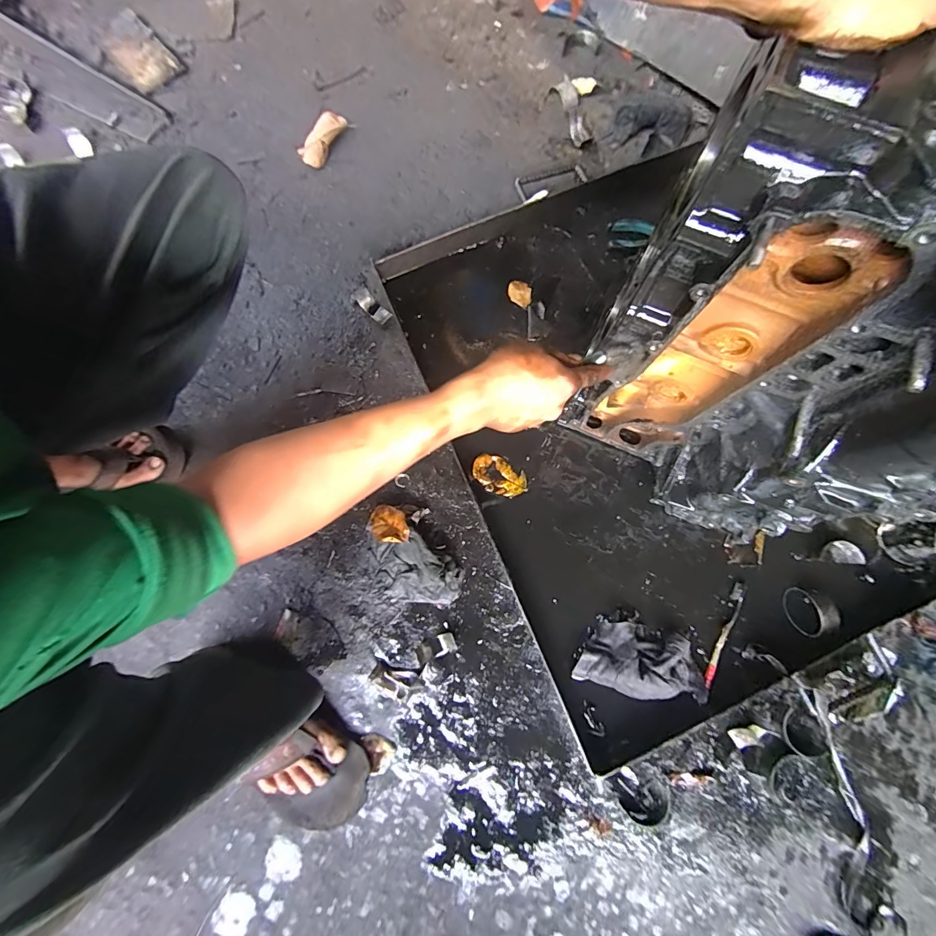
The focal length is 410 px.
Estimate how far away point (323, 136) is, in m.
0.772
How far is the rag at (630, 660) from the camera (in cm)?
56.4
